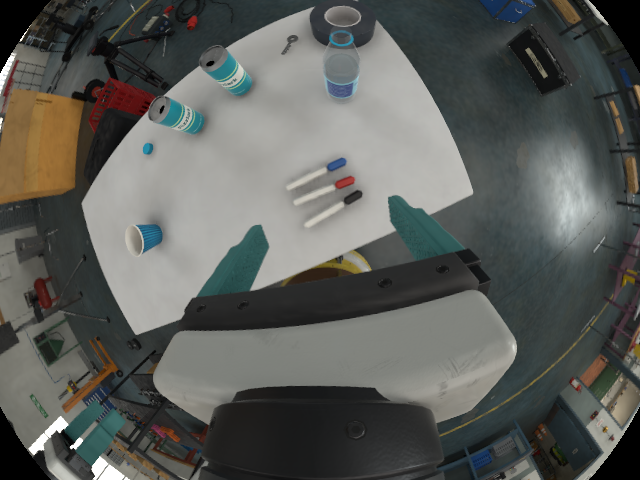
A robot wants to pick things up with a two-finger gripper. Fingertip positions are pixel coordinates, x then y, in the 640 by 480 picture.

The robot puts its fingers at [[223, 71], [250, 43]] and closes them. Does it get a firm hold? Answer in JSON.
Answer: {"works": false, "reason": "finger_hits_object"}

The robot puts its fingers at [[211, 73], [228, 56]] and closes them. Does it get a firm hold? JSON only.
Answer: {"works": false, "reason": "too_narrow"}

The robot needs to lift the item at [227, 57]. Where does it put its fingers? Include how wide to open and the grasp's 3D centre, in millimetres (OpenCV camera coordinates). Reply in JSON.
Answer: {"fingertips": [[204, 78], [234, 50]], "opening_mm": 78, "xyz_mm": [-190, -332, 284]}

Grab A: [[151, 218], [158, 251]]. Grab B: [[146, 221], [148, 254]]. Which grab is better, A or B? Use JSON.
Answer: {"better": "B", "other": "slips"}

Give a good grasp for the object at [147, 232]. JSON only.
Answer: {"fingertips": [[145, 220], [152, 252]]}

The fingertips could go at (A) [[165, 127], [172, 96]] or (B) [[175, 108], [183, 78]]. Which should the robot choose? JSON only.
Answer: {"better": "A", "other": "finger_hits_object"}

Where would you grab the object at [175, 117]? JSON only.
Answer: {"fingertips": [[159, 129], [175, 95]]}

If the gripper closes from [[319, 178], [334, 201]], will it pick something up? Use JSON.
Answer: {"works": false, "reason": "blocked"}

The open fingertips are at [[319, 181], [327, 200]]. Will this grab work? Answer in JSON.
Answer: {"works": true}

